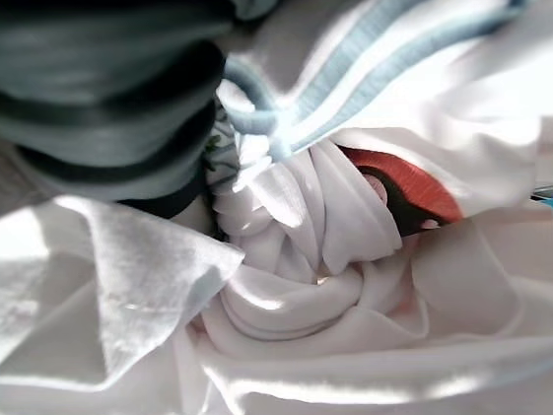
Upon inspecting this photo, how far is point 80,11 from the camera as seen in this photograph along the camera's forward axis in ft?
0.15

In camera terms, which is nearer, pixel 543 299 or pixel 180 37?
pixel 180 37

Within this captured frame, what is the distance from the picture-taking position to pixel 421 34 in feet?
0.26

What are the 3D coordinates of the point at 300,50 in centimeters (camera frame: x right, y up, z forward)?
(0.6, 3.9, 7.9)

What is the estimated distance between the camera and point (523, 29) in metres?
0.08

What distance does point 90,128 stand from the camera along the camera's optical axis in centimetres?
6.5

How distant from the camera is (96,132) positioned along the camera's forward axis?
66 mm

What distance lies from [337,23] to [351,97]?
21mm

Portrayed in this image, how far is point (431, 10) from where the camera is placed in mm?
74

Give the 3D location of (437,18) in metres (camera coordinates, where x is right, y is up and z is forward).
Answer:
(0.038, 0.044, 0.077)

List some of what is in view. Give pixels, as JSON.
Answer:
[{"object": "cloth", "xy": [312, 297]}]

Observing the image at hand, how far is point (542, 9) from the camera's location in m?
0.07

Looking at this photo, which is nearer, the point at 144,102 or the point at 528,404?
the point at 144,102

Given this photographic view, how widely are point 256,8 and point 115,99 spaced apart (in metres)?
0.03

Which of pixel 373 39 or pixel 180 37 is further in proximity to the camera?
pixel 373 39

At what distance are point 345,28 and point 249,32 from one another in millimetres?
23

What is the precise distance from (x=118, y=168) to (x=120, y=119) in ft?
0.05

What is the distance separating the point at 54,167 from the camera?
7.6 cm
